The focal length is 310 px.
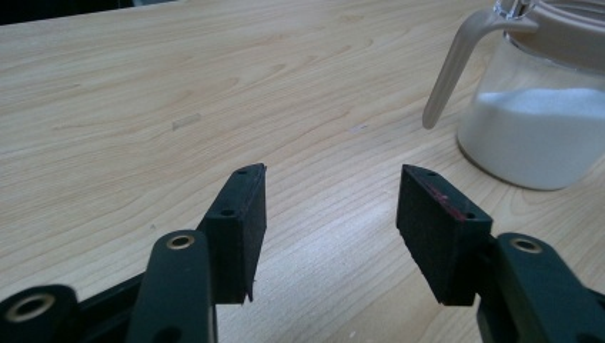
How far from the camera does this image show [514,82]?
9.56 inches

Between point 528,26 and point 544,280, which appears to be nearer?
point 544,280

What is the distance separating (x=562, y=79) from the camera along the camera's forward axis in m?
0.221

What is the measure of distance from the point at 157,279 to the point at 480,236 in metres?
0.071

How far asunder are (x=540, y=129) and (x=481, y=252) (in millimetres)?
227

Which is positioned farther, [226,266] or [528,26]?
[528,26]

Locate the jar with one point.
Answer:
[535,135]

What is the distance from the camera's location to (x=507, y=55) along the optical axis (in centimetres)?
24.3

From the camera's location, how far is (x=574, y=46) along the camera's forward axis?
0.204 m

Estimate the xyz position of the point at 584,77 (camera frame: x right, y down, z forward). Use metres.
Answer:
(0.196, -0.065, 0.214)

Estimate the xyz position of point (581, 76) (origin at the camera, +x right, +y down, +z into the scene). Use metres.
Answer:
(0.194, -0.066, 0.214)

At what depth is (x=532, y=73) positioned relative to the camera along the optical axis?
231mm

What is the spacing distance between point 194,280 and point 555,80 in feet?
0.909

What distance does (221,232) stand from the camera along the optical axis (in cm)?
7.2

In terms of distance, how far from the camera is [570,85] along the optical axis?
0.722 ft

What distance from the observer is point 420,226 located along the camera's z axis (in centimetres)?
9.1
